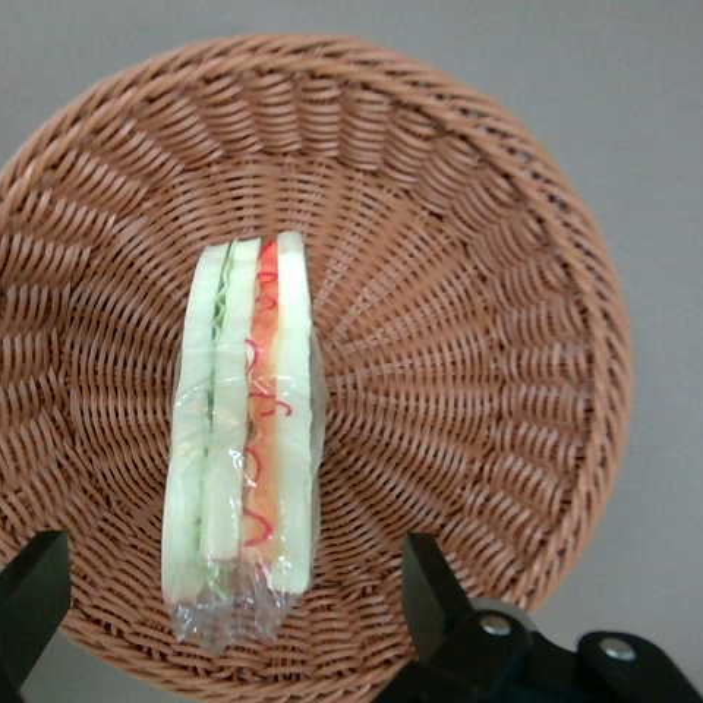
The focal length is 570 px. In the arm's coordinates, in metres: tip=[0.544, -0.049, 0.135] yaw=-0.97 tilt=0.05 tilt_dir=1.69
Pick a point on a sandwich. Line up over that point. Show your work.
Sandwich: at (242, 440)
Where the gripper would land: (244, 524)
Error right in the image ≈ -0.002 m
Error up in the image ≈ 0.023 m
Image right, in the arm's axes = (cos(yaw), sin(yaw)) = (cos(-0.97), sin(-0.97)) = (0.565, -0.825)
Image up, in the arm's axes = (-sin(yaw), cos(yaw)) = (0.825, 0.565)
Move = error right * image right + error up * image up = -0.002 * (0.565, -0.825) + 0.023 * (0.825, 0.565) = (0.018, 0.015) m
Goal = tip + move = (0.544, -0.049) + (0.018, 0.015) = (0.562, -0.034) m
Length of the move = sqrt(0.018^2 + 0.015^2) = 0.023 m
Lined up before moving (within 0.02 m)? 0.023 >= 0.02, so no
